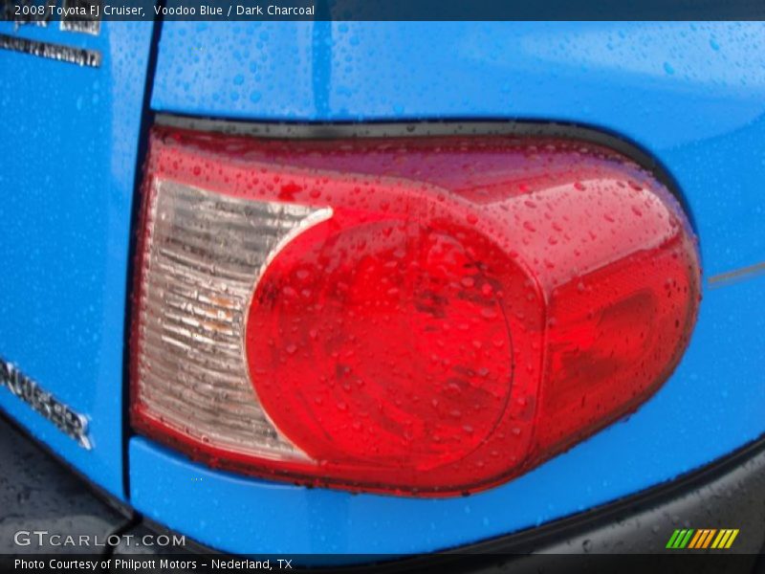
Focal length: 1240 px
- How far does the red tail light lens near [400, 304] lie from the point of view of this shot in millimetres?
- 709 mm.
